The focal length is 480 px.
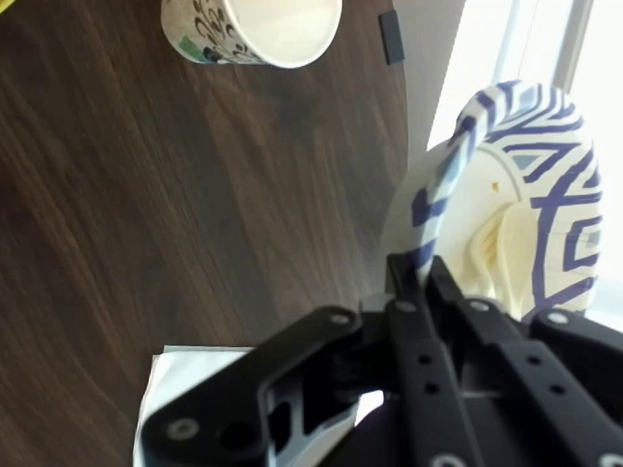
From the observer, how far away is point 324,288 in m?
0.50

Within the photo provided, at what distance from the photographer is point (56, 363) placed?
34.5 cm

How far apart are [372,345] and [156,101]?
0.986 feet

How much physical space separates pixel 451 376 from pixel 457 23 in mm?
981

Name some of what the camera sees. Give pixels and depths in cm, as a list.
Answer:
- patterned bowl [491,168]: 21.0 cm

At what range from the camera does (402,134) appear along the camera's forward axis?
542 mm

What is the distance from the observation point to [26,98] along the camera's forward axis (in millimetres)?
308

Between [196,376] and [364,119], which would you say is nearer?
[196,376]

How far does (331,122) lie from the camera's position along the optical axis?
0.47 meters

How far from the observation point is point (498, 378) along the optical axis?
0.320 ft

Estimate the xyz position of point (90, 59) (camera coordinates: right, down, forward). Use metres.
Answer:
(-0.149, -0.117, 0.327)

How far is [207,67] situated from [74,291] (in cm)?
19.7

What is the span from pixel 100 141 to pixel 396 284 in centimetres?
27.3

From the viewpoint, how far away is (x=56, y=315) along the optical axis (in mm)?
340

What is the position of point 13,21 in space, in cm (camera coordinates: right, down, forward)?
(-18.2, -13.0, 29.8)

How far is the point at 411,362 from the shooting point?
95 mm

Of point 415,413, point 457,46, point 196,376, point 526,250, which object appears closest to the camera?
point 415,413

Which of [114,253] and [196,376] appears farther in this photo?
[196,376]
